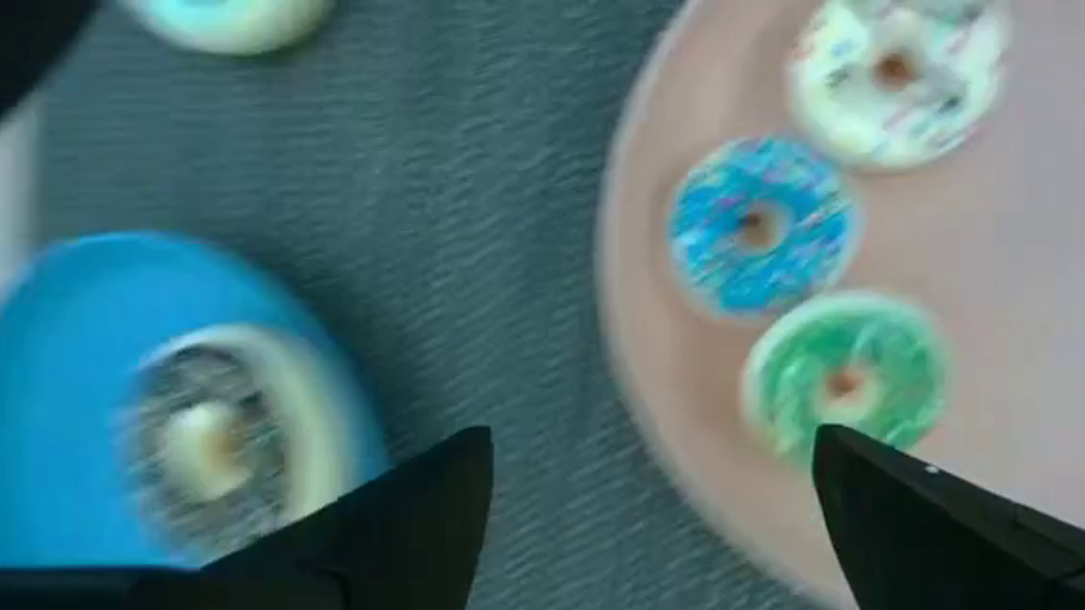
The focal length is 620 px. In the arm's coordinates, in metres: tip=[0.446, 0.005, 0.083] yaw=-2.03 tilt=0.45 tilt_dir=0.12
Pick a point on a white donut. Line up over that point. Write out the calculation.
White donut: at (895, 63)
Where the gripper would land: (684, 438)
Error right in the image ≈ 0.046 m
Error up in the image ≈ 0.081 m
Image right, in the arm's axes = (cos(yaw), sin(yaw)) = (cos(-2.03), sin(-2.03)) = (-0.443, -0.896)
Image up, in the arm's axes = (-sin(yaw), cos(yaw)) = (0.896, -0.443)
Move = error right × image right + error up × image up = 0.046 × (-0.443, -0.896) + 0.081 × (0.896, -0.443) = (0.052, -0.077) m
Goal = tip + move = (0.446, 0.005) + (0.052, -0.077) = (0.498, -0.072) m
Length of the move = √(0.052² + (-0.077)²) = 0.093 m
Already lined up (within 0.02 m)? 0.093 ≥ 0.02, so no
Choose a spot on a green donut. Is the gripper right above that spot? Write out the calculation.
Green donut: at (849, 361)
Where the gripper would land: (684, 438)
Error right in the image ≈ 0.036 m
Error up in the image ≈ 0.018 m
Image right, in the arm's axes = (cos(yaw), sin(yaw)) = (cos(-2.03), sin(-2.03)) = (-0.443, -0.896)
Image up, in the arm's axes = (-sin(yaw), cos(yaw)) = (0.896, -0.443)
Move = error right × image right + error up × image up = 0.036 × (-0.443, -0.896) + 0.018 × (0.896, -0.443) = (0.000, -0.040) m
Goal = tip + move = (0.446, 0.005) + (0.000, -0.040) = (0.446, -0.035) m
Length of the move = √(0.000² + (-0.040)²) = 0.040 m
Lined up (within 0.02 m)? 0.040 ≥ 0.02, so no
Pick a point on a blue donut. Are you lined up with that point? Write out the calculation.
Blue donut: at (763, 189)
Where the gripper would land: (684, 438)
Error right in the image ≈ 0.018 m
Error up in the image ≈ 0.057 m
Image right, in the arm's axes = (cos(yaw), sin(yaw)) = (cos(-2.03), sin(-2.03)) = (-0.443, -0.896)
Image up, in the arm's axes = (-sin(yaw), cos(yaw)) = (0.896, -0.443)
Move = error right × image right + error up × image up = 0.018 × (-0.443, -0.896) + 0.057 × (0.896, -0.443) = (0.043, -0.041) m
Goal = tip + move = (0.446, 0.005) + (0.043, -0.041) = (0.489, -0.036) m
Length of the move = √(0.043² + (-0.041)²) = 0.059 m
Lined up (within 0.02 m)? 0.059 ≥ 0.02, so no
